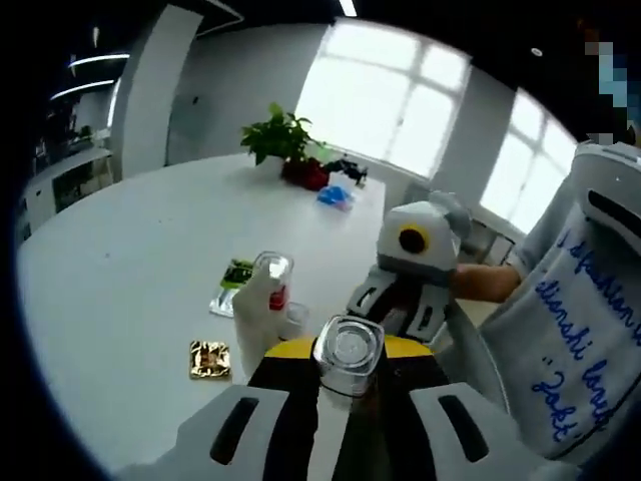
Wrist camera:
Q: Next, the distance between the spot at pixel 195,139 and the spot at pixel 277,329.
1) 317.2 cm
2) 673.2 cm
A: 1) 317.2 cm
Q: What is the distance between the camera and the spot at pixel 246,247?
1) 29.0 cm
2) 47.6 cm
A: 2) 47.6 cm
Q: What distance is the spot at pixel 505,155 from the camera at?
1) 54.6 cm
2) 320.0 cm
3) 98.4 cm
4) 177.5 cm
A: 4) 177.5 cm
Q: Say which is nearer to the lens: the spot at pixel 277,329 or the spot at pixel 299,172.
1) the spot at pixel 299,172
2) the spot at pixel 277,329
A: 2) the spot at pixel 277,329
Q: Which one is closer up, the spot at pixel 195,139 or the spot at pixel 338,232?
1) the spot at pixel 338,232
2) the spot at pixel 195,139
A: 1) the spot at pixel 338,232
